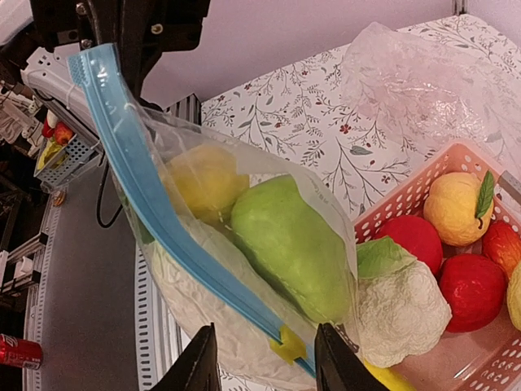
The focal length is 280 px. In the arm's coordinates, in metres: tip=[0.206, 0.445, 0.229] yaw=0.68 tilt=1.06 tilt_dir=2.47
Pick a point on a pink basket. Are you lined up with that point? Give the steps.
Pink basket: at (466, 354)
Going straight down, the gripper lands at: (265, 336)
Error right in the image ≈ 0.138 m
Error up in the image ≈ -0.039 m
Image right, in the arm's axes = (cos(yaw), sin(yaw)) = (cos(0.68), sin(0.68)) = (0.778, 0.629)
Image up, in the arm's axes = (-sin(yaw), cos(yaw)) = (-0.629, 0.778)
Move = error right × image right + error up × image up = 0.138 × (0.778, 0.629) + (-0.039) × (-0.629, 0.778) = (0.132, 0.056) m
Goal = tip + move = (0.206, 0.445) + (0.132, 0.056) = (0.338, 0.501) m
Distance to move = √(0.132² + 0.056²) = 0.143 m
Lined up (within 0.02 m)? 0.143 ≥ 0.02, so no
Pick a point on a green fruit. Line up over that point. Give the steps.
Green fruit: at (286, 240)
Going straight down, the gripper lands at: (265, 336)
Error right in the image ≈ 0.006 m
Error up in the image ≈ 0.045 m
Image right, in the arm's axes = (cos(yaw), sin(yaw)) = (cos(0.68), sin(0.68)) = (0.778, 0.629)
Image up, in the arm's axes = (-sin(yaw), cos(yaw)) = (-0.629, 0.778)
Move = error right × image right + error up × image up = 0.006 × (0.778, 0.629) + 0.045 × (-0.629, 0.778) = (-0.024, 0.039) m
Goal = tip + move = (0.206, 0.445) + (-0.024, 0.039) = (0.182, 0.484) m
Distance to move = √((-0.024)² + 0.039²) = 0.046 m
Lined up to begin with (within 0.02 m)? 0.046 ≥ 0.02, so no
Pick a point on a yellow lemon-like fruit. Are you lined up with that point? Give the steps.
Yellow lemon-like fruit: at (449, 208)
Going straight down, the gripper lands at: (265, 336)
Error right in the image ≈ 0.134 m
Error up in the image ≈ 0.100 m
Image right, in the arm's axes = (cos(yaw), sin(yaw)) = (cos(0.68), sin(0.68)) = (0.778, 0.629)
Image up, in the arm's axes = (-sin(yaw), cos(yaw)) = (-0.629, 0.778)
Move = error right × image right + error up × image up = 0.134 × (0.778, 0.629) + 0.100 × (-0.629, 0.778) = (0.041, 0.162) m
Goal = tip + move = (0.206, 0.445) + (0.041, 0.162) = (0.247, 0.607) m
Distance to move = √(0.041² + 0.162²) = 0.167 m
Lined up (within 0.02 m)? 0.167 ≥ 0.02, so no
